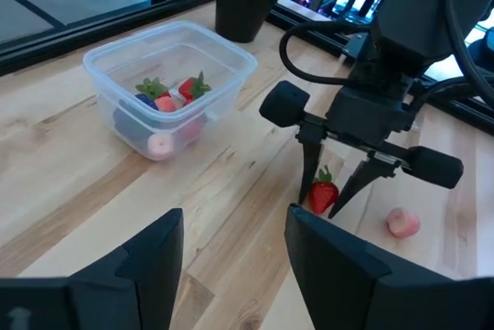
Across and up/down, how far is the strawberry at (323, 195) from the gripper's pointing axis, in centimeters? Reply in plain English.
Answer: The sideways and vertical offset from the gripper's axis to the strawberry at (323, 195) is 11.6 cm to the right and 8.0 cm down.
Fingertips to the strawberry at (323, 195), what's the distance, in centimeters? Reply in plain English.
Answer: The gap between the jaw tips and the strawberry at (323, 195) is about 23.7 cm.
